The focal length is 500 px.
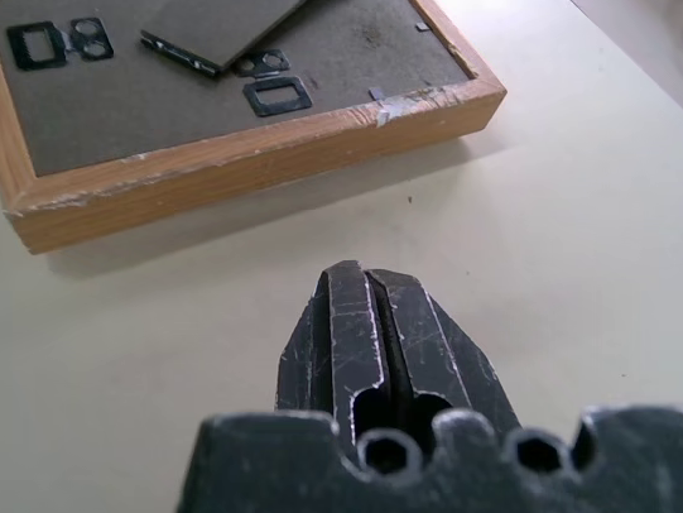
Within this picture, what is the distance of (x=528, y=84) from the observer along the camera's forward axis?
229mm

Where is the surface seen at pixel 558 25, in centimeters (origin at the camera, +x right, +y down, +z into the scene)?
(11.1, -11.8, 25.9)

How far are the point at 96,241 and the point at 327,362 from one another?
0.106 m

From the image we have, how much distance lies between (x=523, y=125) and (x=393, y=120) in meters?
0.073

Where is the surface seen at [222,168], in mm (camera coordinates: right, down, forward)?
(-35, -26, 149)

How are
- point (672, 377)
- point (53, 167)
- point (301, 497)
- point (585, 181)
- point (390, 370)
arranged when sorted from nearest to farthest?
point (301, 497) → point (390, 370) → point (53, 167) → point (672, 377) → point (585, 181)

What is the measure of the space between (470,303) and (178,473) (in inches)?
3.90

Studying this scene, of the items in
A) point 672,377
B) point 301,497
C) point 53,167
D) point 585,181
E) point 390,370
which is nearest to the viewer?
point 301,497

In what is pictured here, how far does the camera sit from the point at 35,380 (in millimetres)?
122

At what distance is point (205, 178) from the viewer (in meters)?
0.149

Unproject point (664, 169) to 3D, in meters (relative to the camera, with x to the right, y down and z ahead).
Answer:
(0.138, -0.037, 0.216)

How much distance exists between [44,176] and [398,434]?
0.117 m

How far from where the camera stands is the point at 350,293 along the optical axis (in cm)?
8.2

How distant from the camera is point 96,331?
0.435ft

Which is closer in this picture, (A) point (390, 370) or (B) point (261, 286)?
(A) point (390, 370)

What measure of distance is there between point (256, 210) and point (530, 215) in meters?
0.101

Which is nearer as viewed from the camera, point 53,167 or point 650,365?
point 53,167

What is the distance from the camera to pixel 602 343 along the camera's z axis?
0.163 metres

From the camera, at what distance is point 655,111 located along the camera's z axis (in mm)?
237

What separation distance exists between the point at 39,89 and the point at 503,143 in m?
0.165

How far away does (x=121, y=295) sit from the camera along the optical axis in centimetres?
14.0

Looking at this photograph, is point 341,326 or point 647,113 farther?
point 647,113

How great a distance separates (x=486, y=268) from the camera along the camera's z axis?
0.170 m
